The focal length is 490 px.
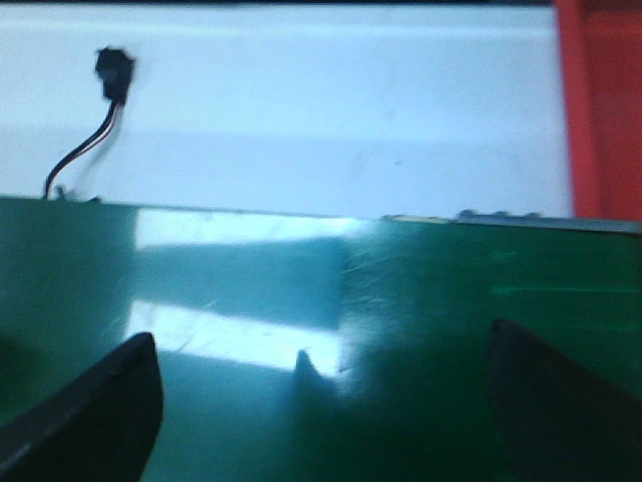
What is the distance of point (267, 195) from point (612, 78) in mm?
219

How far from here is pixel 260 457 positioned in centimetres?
20.5

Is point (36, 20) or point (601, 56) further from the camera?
point (36, 20)

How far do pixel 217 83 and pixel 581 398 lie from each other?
30.5 centimetres

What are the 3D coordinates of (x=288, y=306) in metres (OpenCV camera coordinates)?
(-0.013, 0.034, 0.220)

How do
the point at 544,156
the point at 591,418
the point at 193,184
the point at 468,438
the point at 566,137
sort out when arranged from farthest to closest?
the point at 193,184 → the point at 544,156 → the point at 566,137 → the point at 468,438 → the point at 591,418

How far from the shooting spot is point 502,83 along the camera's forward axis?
0.309 meters

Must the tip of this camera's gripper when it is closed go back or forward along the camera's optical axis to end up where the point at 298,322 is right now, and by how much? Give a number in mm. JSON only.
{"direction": "forward", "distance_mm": 101}

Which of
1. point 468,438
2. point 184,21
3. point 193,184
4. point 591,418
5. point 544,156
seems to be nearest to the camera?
point 591,418

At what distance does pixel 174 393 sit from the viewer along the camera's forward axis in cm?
21.7

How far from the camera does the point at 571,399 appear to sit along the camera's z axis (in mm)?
81

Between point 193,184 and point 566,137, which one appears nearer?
point 566,137

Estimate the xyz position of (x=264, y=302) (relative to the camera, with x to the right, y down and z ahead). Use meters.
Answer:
(-0.024, 0.033, 0.222)

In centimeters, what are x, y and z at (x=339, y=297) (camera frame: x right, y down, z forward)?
(0.9, 3.0, 21.8)

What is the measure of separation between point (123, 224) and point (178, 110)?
4.77 inches

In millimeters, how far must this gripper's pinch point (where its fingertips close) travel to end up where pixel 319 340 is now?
99

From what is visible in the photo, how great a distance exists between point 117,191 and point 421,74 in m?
0.210

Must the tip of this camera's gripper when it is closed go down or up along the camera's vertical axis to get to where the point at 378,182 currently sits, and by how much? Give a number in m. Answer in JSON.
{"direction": "up", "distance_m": 0.061}

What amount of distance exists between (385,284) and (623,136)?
7.12 inches

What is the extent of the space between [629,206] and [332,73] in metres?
0.192

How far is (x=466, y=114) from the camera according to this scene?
306 mm

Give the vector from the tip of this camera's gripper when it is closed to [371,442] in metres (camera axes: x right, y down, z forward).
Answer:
(0.019, 0.054, 0.085)

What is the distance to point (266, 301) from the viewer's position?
22.2cm

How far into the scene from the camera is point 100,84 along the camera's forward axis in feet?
1.135

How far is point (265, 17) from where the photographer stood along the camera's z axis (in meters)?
0.344

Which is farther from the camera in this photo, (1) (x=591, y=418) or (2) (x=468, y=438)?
(2) (x=468, y=438)

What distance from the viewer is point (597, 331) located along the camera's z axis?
0.201 metres
